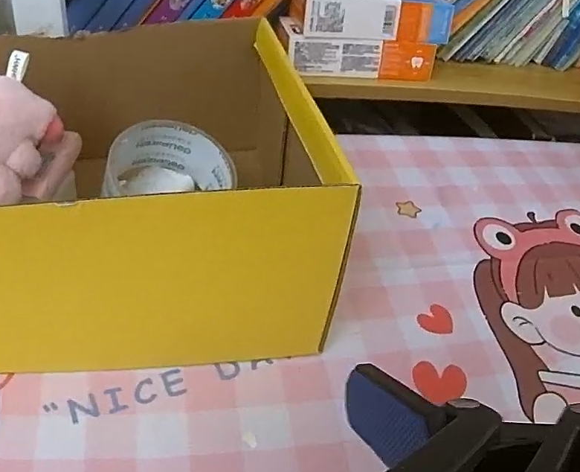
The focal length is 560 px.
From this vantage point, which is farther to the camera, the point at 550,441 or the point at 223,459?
the point at 223,459

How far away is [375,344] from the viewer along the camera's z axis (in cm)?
32.6

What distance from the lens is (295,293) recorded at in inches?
10.77

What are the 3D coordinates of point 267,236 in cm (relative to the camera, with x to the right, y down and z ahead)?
(-1.0, 0.0, 24.3)

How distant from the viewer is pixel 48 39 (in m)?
0.36

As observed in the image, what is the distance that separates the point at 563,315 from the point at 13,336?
1.162 feet

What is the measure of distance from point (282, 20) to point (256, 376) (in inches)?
13.35

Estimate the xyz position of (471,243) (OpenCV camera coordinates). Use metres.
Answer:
(0.139, 0.006, 0.407)

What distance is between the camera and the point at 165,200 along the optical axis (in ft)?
0.72

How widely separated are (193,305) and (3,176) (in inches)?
5.23

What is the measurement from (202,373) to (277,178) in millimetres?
146

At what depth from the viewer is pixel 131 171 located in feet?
1.22

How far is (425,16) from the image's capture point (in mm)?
474

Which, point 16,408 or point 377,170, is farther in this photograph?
point 377,170

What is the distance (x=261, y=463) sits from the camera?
0.26m

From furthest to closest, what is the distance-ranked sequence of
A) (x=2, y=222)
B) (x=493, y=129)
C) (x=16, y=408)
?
(x=493, y=129), (x=16, y=408), (x=2, y=222)

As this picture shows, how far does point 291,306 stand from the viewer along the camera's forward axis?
279 mm

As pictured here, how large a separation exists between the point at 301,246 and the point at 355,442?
4.29 inches

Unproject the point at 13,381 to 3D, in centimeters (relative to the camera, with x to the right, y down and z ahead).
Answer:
(-14.9, 8.1, 27.1)

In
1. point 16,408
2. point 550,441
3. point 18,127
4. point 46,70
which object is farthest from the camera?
point 46,70

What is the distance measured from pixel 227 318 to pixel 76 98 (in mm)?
226

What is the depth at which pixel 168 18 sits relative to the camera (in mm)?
485

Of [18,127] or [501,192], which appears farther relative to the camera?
[501,192]
